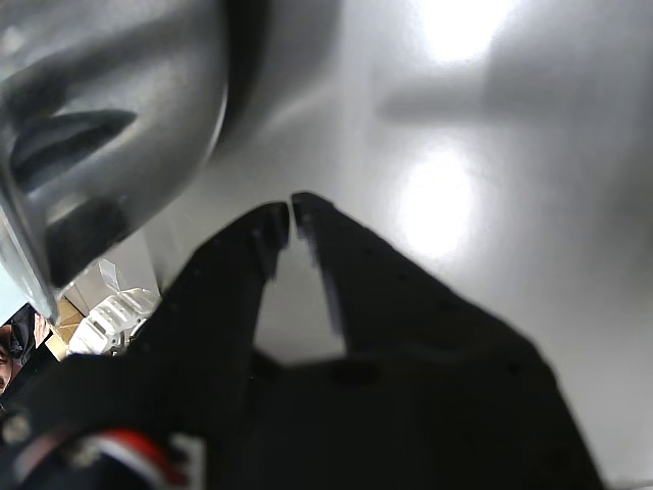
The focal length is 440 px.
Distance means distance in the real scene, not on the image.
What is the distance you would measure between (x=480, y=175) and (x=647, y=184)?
5.6 centimetres

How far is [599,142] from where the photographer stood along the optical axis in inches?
3.80

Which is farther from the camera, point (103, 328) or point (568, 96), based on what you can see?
point (103, 328)

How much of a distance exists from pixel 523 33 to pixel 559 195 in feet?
0.162

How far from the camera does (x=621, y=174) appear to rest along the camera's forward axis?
0.317 feet

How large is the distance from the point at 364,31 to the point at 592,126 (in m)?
0.072

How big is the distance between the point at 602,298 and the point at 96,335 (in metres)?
0.292

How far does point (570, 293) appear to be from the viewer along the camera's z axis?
12.9 centimetres

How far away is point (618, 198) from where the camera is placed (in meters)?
0.101

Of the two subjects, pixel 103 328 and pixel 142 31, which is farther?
pixel 103 328

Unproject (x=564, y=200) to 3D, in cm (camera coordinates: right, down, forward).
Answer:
(7.4, -1.4, 11.4)

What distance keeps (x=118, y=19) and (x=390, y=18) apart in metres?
0.075

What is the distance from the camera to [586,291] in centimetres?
12.5

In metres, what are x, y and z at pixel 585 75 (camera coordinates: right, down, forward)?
(0.070, -0.045, 0.089)

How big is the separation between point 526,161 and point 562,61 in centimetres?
3.4

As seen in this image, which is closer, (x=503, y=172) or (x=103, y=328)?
(x=503, y=172)

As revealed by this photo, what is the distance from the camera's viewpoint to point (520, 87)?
103 mm

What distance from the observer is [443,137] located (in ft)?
0.417

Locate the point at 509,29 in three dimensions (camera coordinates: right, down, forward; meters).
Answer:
(0.051, -0.058, 0.094)

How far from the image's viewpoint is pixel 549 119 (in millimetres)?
103

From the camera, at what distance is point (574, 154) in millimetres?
104
